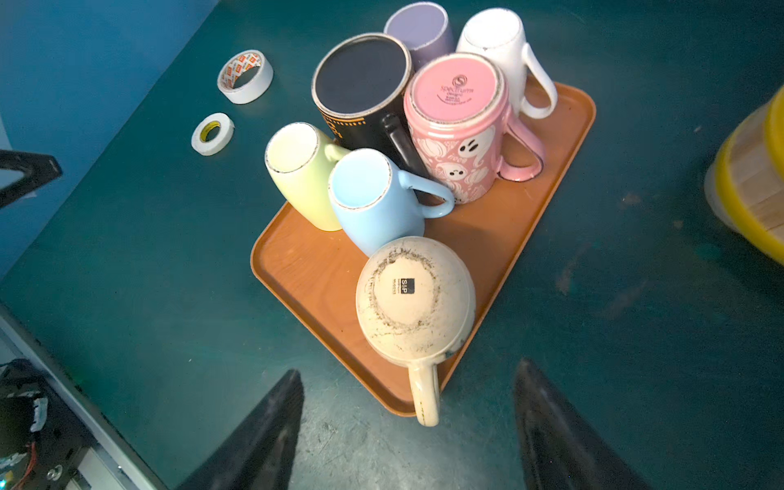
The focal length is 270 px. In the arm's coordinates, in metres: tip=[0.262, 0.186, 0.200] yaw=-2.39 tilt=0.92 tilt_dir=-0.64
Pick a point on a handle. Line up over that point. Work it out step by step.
Handle: pixel (423, 375)
Going straight down, the gripper lands at: (430, 375)
Gap right in the picture ~ -0.005 m
Gap up in the picture ~ 0.001 m
Picture right, in the arm's axes = (cos(yaw), sin(yaw)) = (cos(-2.39), sin(-2.39)) = (-0.731, -0.683)
Picture up, in the arm's axes = (-sin(yaw), cos(yaw)) = (0.683, -0.731)
Move = gap right * picture right + gap up * picture up = -0.005 * (-0.731, -0.683) + 0.001 * (0.683, -0.731) = (0.004, 0.003) m
Target = tip + move = (0.262, 0.186) + (0.004, 0.003) = (0.266, 0.189) m
Distance to move = sqrt(0.004**2 + 0.003**2) = 0.005 m
Lined up already (within 0.02 m)? 0.005 < 0.02, so yes
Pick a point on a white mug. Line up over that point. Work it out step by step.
White mug: pixel (494, 34)
Going straight down, the gripper lands at: (430, 375)
Gap right in the picture ~ 0.076 m
Gap up in the picture ~ 0.262 m
Picture right, in the arm's axes = (cos(yaw), sin(yaw)) = (cos(-2.39), sin(-2.39)) = (-0.731, -0.683)
Picture up, in the arm's axes = (-sin(yaw), cos(yaw)) = (0.683, -0.731)
Move = gap right * picture right + gap up * picture up = 0.076 * (-0.731, -0.683) + 0.262 * (0.683, -0.731) = (0.123, -0.243) m
Target = tip + move = (0.262, 0.186) + (0.123, -0.243) = (0.385, -0.057) m
Distance to move = sqrt(0.123**2 + (-0.243)**2) = 0.272 m
Lined up already (within 0.02 m)? 0.272 >= 0.02, so no
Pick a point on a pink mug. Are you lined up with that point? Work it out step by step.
Pink mug: pixel (455, 104)
Going straight down, the gripper lands at: (430, 375)
Gap right in the picture ~ 0.035 m
Gap up in the picture ~ 0.186 m
Picture right, in the arm's axes = (cos(yaw), sin(yaw)) = (cos(-2.39), sin(-2.39)) = (-0.731, -0.683)
Picture up, in the arm's axes = (-sin(yaw), cos(yaw)) = (0.683, -0.731)
Move = gap right * picture right + gap up * picture up = 0.035 * (-0.731, -0.683) + 0.186 * (0.683, -0.731) = (0.101, -0.160) m
Target = tip + move = (0.262, 0.186) + (0.101, -0.160) = (0.363, 0.026) m
Distance to move = sqrt(0.101**2 + (-0.160)**2) = 0.189 m
Lined up (within 0.02 m)? 0.189 >= 0.02, so no
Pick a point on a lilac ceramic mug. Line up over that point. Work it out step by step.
Lilac ceramic mug: pixel (417, 24)
Going straight down, the gripper lands at: (430, 375)
Gap right in the picture ~ 0.005 m (measured in the arm's xy plane; from this camera angle, the point appears left of the landing spot)
Gap up in the picture ~ 0.324 m
Picture right, in the arm's axes = (cos(yaw), sin(yaw)) = (cos(-2.39), sin(-2.39)) = (-0.731, -0.683)
Picture up, in the arm's axes = (-sin(yaw), cos(yaw)) = (0.683, -0.731)
Move = gap right * picture right + gap up * picture up = 0.005 * (-0.731, -0.683) + 0.324 * (0.683, -0.731) = (0.218, -0.240) m
Target = tip + move = (0.262, 0.186) + (0.218, -0.240) = (0.480, -0.054) m
Distance to move = sqrt(0.218**2 + (-0.240)**2) = 0.324 m
Lined up already (within 0.02 m)? 0.324 >= 0.02, so no
